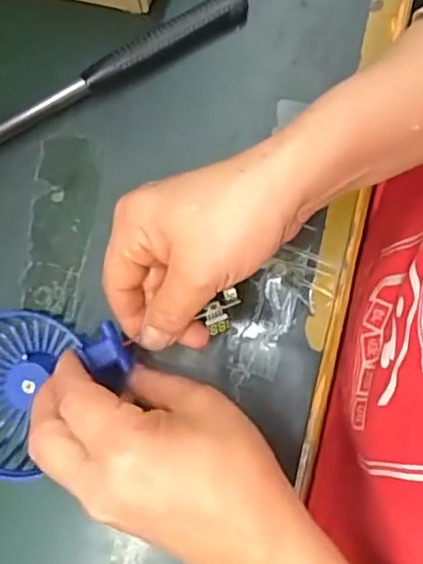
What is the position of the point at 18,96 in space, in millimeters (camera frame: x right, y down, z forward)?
(-131, -129, 390)

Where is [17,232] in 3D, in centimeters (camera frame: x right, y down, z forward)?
(-12.4, -3.5, 37.9)

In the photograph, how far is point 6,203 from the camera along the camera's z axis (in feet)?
1.250

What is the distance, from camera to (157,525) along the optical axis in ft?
0.898

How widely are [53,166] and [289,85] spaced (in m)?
0.171

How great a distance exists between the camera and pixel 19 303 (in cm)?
37.4

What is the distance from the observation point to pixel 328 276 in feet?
1.205

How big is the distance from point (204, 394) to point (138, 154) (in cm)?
17.1

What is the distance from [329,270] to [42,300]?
181 millimetres

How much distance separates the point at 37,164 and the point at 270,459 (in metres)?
0.235

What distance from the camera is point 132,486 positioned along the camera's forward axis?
0.269m

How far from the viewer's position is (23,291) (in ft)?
1.230

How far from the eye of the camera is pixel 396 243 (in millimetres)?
377

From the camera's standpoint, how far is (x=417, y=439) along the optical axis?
283mm

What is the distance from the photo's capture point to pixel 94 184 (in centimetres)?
38.3

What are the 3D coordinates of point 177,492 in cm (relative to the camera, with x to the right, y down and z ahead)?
(-1.4, 8.8, 26.8)

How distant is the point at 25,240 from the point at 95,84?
112 mm

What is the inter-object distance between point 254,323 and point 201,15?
21.2 cm
